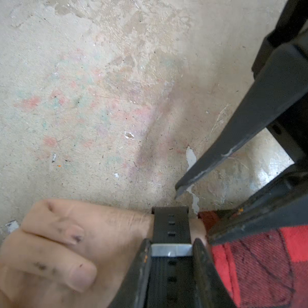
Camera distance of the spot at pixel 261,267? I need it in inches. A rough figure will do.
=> around 3 inches
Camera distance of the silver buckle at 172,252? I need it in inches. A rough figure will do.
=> around 3 inches
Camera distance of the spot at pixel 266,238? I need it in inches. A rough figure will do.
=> around 4 inches
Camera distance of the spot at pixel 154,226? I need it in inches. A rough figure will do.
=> around 4 inches
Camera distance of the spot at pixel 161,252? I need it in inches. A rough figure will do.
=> around 3 inches
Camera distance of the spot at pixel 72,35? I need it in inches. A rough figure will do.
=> around 8 inches
